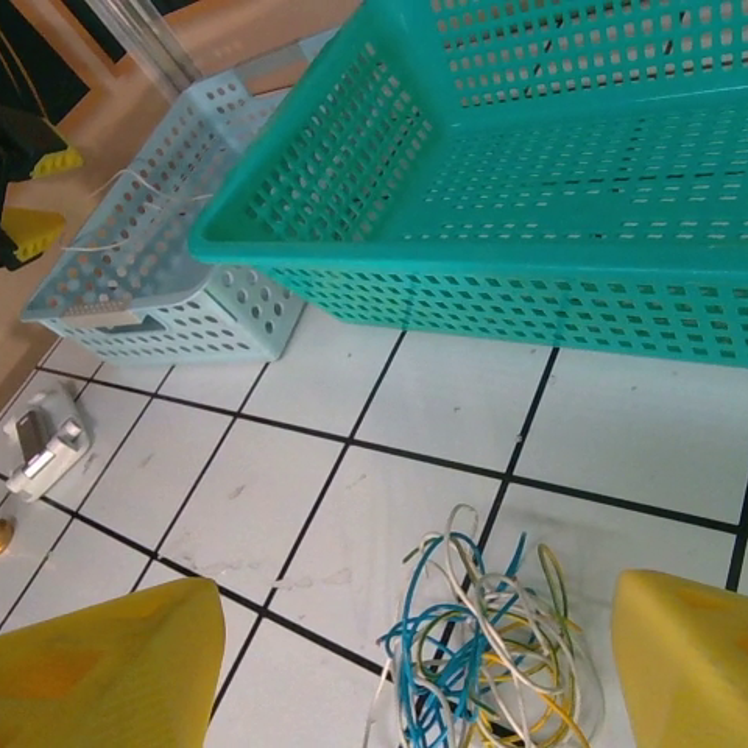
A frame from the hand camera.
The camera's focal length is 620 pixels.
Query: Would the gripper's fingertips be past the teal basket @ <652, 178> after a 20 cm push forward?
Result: No
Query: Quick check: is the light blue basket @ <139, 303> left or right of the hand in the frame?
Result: left
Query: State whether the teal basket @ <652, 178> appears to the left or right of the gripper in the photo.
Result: right
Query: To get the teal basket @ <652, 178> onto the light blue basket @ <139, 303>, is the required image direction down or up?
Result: down
